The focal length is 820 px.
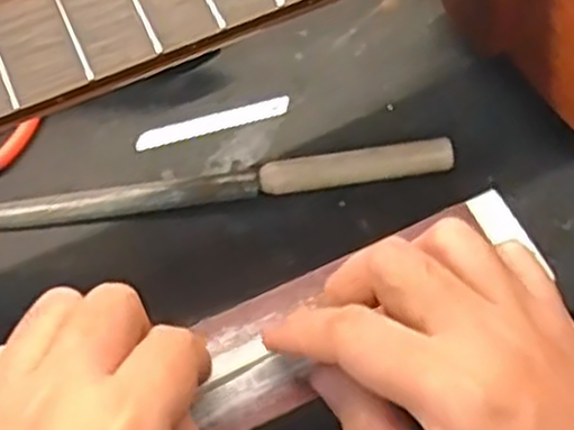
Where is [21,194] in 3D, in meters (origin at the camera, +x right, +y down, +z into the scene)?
(-0.134, -0.010, 0.417)

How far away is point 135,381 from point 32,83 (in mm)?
119

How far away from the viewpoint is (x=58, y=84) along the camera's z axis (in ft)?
0.996

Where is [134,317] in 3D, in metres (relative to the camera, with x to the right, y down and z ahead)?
(-0.054, 0.036, 0.293)

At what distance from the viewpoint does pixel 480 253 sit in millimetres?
307

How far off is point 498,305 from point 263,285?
12.1 cm

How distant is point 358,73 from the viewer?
440mm

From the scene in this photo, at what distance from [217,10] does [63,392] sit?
151mm

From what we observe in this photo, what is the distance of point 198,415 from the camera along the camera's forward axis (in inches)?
13.35

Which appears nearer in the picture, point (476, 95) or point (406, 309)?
point (406, 309)

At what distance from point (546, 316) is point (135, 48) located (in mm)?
183

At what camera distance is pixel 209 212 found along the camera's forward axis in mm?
399

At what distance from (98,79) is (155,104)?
12.8cm

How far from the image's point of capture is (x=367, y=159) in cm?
39.6

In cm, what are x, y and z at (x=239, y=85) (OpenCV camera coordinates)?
(-2.5, -6.8, 43.5)

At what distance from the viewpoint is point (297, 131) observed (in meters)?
0.425

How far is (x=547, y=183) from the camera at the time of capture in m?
0.402

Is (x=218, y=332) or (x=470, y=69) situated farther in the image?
(x=470, y=69)

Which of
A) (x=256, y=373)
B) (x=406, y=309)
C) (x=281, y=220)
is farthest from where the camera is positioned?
(x=281, y=220)

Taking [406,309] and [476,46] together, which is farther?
[476,46]

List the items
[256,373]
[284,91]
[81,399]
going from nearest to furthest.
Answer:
1. [81,399]
2. [256,373]
3. [284,91]

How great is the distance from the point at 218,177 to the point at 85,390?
167 millimetres

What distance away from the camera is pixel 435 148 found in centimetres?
39.6
